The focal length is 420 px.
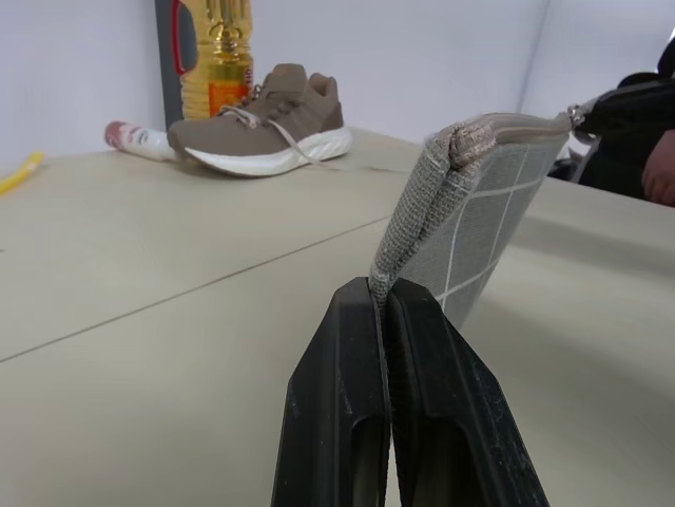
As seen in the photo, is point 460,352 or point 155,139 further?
point 155,139

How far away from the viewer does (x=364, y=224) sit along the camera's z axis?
0.384 metres

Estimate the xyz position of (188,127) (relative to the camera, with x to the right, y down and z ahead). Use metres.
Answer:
(-0.164, -0.140, 0.459)

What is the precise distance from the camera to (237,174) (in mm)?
465

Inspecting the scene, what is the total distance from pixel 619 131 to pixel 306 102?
14.10 inches

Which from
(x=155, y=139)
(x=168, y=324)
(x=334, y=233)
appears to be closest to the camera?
(x=168, y=324)

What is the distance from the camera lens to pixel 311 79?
57.7 cm

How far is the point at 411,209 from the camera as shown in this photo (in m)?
0.078

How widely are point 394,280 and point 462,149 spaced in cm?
2.8

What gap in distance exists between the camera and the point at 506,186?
0.122m

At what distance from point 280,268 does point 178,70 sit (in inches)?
15.66

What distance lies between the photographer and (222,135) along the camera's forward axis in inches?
18.30

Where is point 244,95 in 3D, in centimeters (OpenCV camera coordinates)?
(-12.2, -21.0, 55.1)

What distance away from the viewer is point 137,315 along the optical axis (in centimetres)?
23.8

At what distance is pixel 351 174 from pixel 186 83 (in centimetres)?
24.6

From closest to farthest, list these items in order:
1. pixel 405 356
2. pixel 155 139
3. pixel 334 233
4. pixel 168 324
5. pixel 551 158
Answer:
pixel 405 356
pixel 551 158
pixel 168 324
pixel 334 233
pixel 155 139

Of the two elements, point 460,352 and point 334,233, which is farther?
point 334,233

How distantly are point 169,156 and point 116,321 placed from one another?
12.76 inches

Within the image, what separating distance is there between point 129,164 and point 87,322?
32.1 cm

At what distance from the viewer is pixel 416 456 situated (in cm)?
6.2

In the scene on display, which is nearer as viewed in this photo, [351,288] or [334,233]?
[351,288]

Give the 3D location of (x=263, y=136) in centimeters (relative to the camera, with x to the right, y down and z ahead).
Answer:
(-8.5, -13.5, 48.1)

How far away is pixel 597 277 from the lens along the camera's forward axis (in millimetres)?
326
